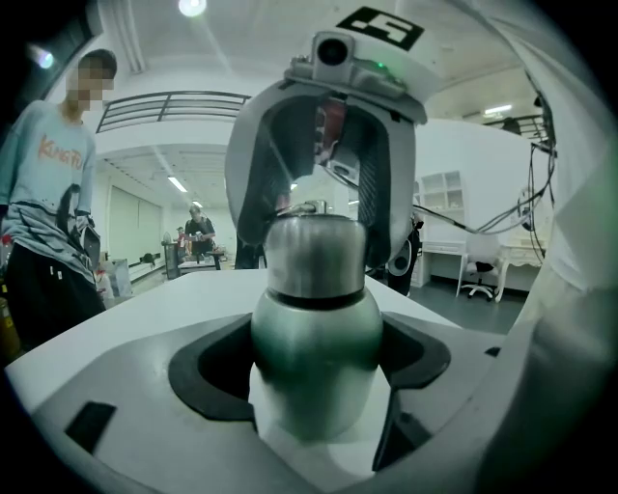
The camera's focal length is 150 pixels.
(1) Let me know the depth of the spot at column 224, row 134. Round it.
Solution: 187 cm
